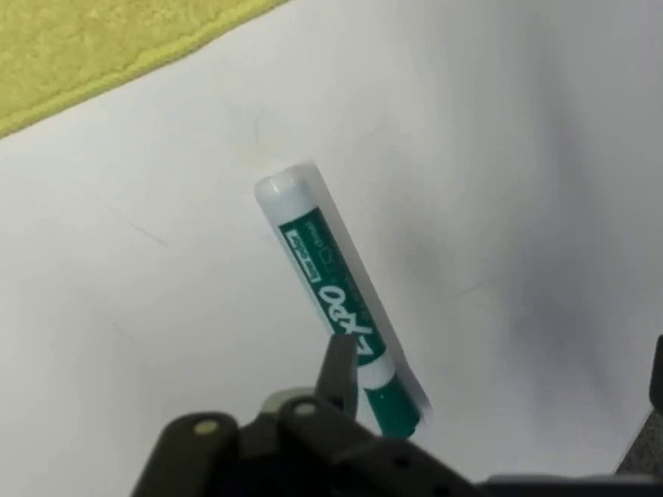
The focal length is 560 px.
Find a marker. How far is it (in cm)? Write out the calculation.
Pixel: (338, 300)
Edge pixels: (280, 172), (411, 434)
Size in pixels = √((411 − 280)² + (434 − 172)²) = 293 px
Physical size ≈ 12.0 cm
Depth = focal length × physical size / size in pixels = 560 × 12.0 / 293 = 22.9 cm
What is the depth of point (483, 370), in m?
0.252
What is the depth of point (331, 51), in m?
0.206
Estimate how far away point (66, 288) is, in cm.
21.9
